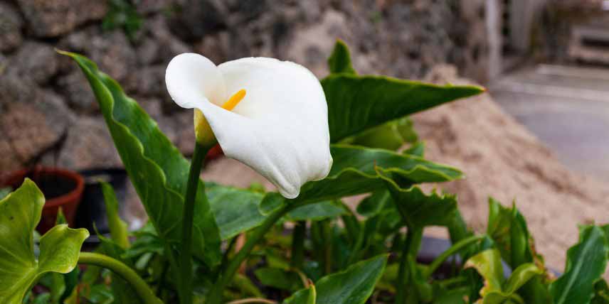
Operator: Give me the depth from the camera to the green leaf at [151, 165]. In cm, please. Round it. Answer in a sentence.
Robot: From where the picture was taken, the green leaf at [151, 165] is about 76 centimeters away.
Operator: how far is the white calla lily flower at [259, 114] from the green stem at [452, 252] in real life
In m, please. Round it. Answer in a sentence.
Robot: A straight line from the green stem at [452, 252] to the white calla lily flower at [259, 114] would be 0.33 meters long.
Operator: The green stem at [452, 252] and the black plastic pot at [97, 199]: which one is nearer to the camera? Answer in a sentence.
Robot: Between the green stem at [452, 252] and the black plastic pot at [97, 199], the one more in the foreground is the green stem.
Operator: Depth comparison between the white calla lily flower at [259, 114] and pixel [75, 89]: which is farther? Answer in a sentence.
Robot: In this photo, of the white calla lily flower at [259, 114] and pixel [75, 89], the more distant one is pixel [75, 89].
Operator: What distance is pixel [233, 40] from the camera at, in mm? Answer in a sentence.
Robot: The range from the camera to pixel [233, 40] is 1942 millimeters.
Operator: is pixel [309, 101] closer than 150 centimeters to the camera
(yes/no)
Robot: Yes
